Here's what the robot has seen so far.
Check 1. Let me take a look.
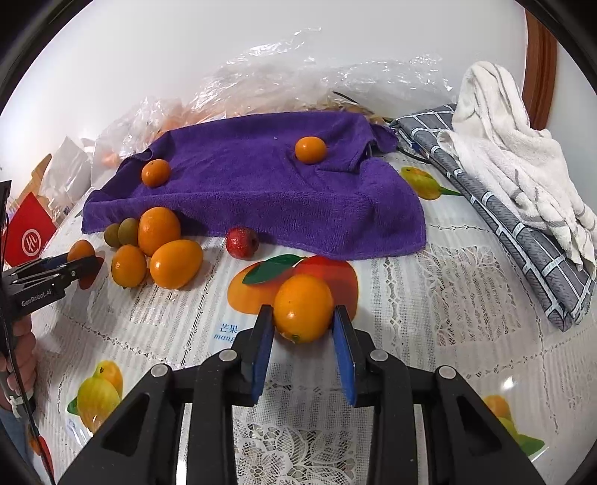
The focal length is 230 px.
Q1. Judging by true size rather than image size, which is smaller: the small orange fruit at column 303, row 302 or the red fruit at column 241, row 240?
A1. red fruit

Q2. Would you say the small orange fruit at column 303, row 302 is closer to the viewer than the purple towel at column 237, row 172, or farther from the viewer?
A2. closer

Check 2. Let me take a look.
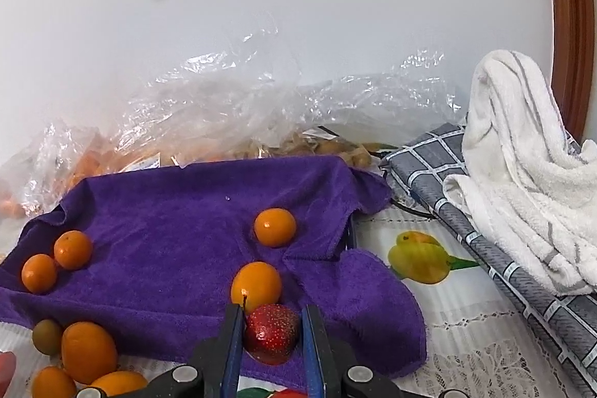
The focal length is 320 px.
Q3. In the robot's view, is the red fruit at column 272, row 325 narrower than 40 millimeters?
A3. yes

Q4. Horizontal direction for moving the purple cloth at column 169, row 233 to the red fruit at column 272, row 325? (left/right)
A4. right

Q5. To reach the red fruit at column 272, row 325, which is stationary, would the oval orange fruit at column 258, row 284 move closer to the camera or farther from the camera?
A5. closer

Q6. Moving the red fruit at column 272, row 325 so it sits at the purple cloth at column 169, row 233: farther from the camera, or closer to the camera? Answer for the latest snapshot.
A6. farther

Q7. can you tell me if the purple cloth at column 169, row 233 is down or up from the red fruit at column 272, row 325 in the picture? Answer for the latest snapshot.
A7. up

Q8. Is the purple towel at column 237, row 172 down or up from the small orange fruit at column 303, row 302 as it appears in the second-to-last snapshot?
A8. up

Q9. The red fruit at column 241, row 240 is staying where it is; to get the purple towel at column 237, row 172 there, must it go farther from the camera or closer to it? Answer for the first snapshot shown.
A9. closer

